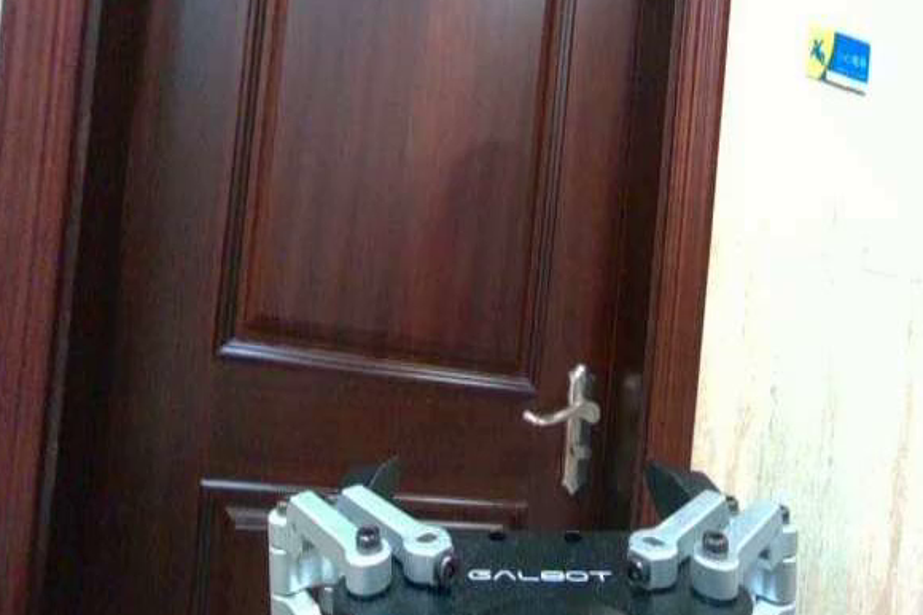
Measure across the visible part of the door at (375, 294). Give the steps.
Real size ≈ 68.5 cm
Opposite edges: (120, 275), (617, 312)
Apparent size = √((617 − 120)² + (312 − 275)²) = 498 px
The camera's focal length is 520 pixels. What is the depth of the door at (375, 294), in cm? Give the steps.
Depth = focal length × real size ÷ apparent size = 520 × 68.5 ÷ 498 = 71.5 cm
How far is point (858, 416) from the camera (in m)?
0.821
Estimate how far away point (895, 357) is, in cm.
83.9
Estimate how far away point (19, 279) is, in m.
0.538
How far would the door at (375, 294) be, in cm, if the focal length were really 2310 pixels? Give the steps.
Depth = focal length × real size ÷ apparent size = 2310 × 68.5 ÷ 498 = 317.7 cm
